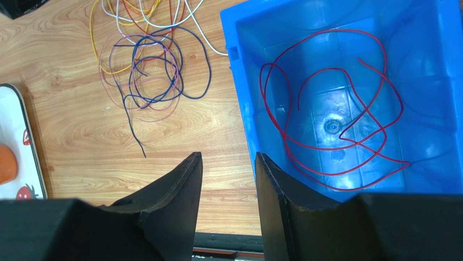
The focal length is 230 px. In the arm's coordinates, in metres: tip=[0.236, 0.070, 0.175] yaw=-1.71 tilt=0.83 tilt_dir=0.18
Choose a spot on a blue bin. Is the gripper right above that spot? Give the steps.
Blue bin: at (415, 25)
Going straight down, the gripper lands at: (247, 143)
Error right in the picture ≈ 0.124 m
Error up in the picture ≈ 0.092 m
Picture right, in the arm's axes = (cos(yaw), sin(yaw)) = (cos(-1.71), sin(-1.71)) = (-0.139, -0.990)
Picture up, in the arm's axes = (-sin(yaw), cos(yaw)) = (0.990, -0.139)
Move = error right × picture right + error up × picture up = 0.124 × (-0.139, -0.990) + 0.092 × (0.990, -0.139) = (0.074, -0.136) m
New position = tip + move = (0.236, 0.070) + (0.074, -0.136) = (0.310, -0.066) m
Length of the move = √(0.074² + (-0.136)²) = 0.155 m
Lined up (within 0.02 m)? 0.155 ≥ 0.02, so no
